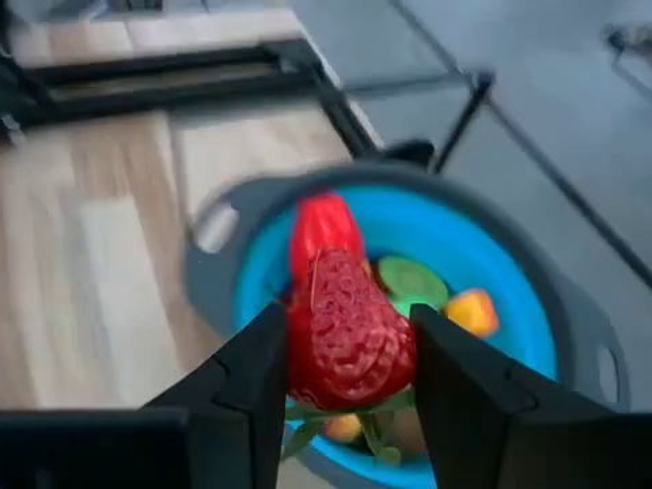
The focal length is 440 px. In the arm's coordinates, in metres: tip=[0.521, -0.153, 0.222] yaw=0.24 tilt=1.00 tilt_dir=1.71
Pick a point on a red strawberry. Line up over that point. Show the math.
Red strawberry: at (340, 338)
Spot straight below the gripper: (350, 322)
Error right in the picture ≈ -0.007 m
Error up in the picture ≈ -0.013 m
Picture right, in the arm's axes = (cos(yaw), sin(yaw)) = (cos(0.24), sin(0.24)) = (0.971, 0.238)
Picture up, in the arm's axes = (-sin(yaw), cos(yaw)) = (-0.238, 0.971)
Move = error right · picture right + error up · picture up = -0.007 · (0.971, 0.238) + (-0.013) · (-0.238, 0.971) = (-0.004, -0.014) m
New position = tip + move = (0.521, -0.153) + (-0.004, -0.014) = (0.517, -0.167) m
Length of the move = √((-0.004)² + (-0.014)²) = 0.015 m
Lined up before the move (within 0.02 m)? 0.015 < 0.02, so yes
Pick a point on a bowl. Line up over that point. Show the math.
Bowl: at (524, 272)
Spot straight below the gripper: (350, 322)
Error right in the picture ≈ 0.141 m
Error up in the picture ≈ 0.099 m
Picture right, in the arm's axes = (cos(yaw), sin(yaw)) = (cos(0.24), sin(0.24)) = (0.971, 0.238)
Picture up, in the arm's axes = (-sin(yaw), cos(yaw)) = (-0.238, 0.971)
Move = error right · picture right + error up · picture up = 0.141 · (0.971, 0.238) + 0.099 · (-0.238, 0.971) = (0.113, 0.130) m
New position = tip + move = (0.521, -0.153) + (0.113, 0.130) = (0.634, -0.023) m
Length of the move = √(0.113² + 0.130²) = 0.172 m
Lined up before the move (within 0.02 m)? 0.172 ≥ 0.02, so no
